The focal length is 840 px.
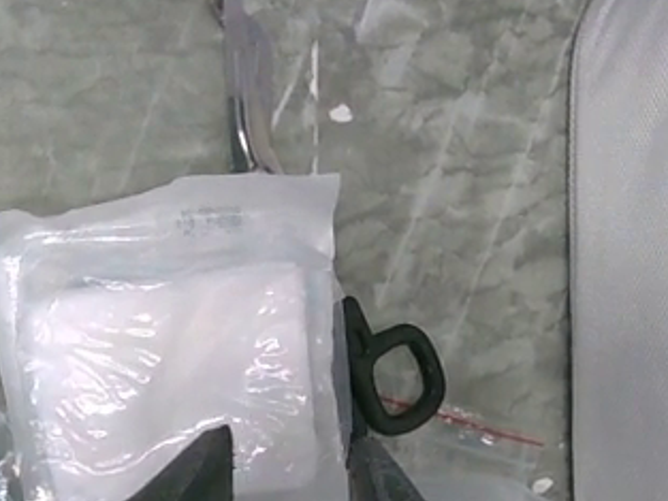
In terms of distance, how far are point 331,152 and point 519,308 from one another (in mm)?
83

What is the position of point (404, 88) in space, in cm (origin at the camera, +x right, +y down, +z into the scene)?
(2.2, -5.0, 27.2)

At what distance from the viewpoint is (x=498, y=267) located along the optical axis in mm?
281

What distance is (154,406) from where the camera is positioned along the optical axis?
21.4 cm

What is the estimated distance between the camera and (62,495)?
209 mm

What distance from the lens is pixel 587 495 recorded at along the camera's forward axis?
27.7cm

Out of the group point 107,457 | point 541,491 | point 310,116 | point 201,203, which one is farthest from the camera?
point 541,491

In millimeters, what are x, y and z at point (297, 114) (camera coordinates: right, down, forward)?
(-11, -40, 258)

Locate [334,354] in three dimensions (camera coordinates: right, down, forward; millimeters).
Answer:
(0, 30, 236)

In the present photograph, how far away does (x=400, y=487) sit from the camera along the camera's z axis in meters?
0.112

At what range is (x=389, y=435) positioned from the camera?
0.258 metres

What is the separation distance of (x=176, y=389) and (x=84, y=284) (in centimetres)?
3.6

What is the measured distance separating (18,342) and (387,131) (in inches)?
5.03

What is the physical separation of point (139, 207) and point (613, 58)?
0.513 ft

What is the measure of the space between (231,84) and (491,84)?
0.291 feet

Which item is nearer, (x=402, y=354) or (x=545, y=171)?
(x=402, y=354)

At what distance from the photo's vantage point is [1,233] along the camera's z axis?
8.41 inches

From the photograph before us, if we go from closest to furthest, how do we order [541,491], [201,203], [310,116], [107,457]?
[107,457] < [201,203] < [310,116] < [541,491]

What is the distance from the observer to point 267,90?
25.4 centimetres

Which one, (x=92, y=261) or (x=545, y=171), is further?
(x=545, y=171)

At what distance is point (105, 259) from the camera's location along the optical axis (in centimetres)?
22.1

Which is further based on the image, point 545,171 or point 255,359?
point 545,171

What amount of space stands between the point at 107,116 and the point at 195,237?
43 millimetres
